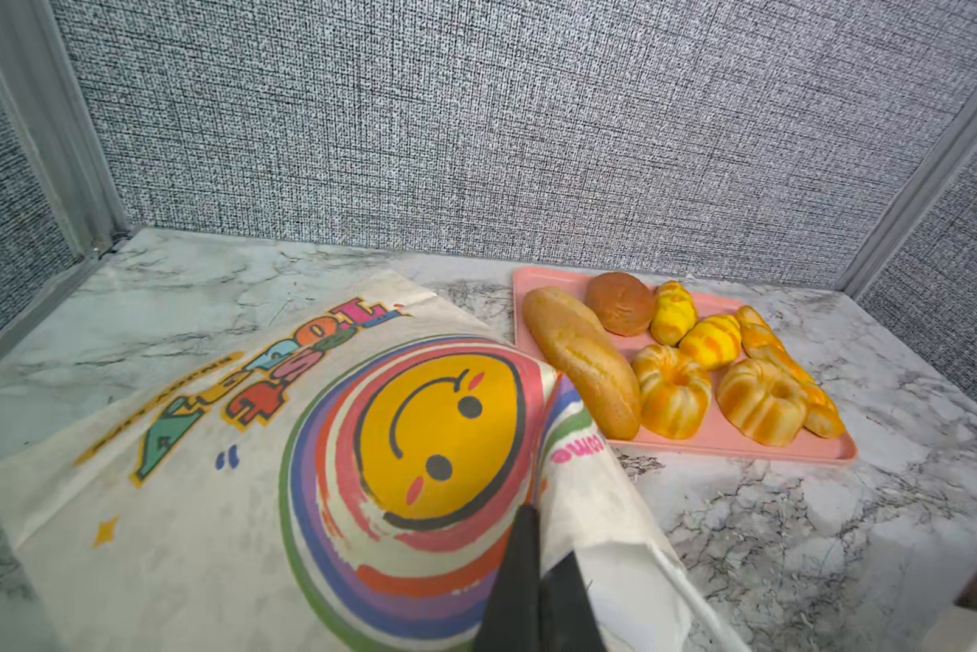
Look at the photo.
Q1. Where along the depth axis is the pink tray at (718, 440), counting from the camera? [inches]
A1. It's about 16.8 in away.

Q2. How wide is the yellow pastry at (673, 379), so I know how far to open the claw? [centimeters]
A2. Around 7.4 cm, I'd say.

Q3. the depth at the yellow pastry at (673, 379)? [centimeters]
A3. About 43.6 cm from the camera.

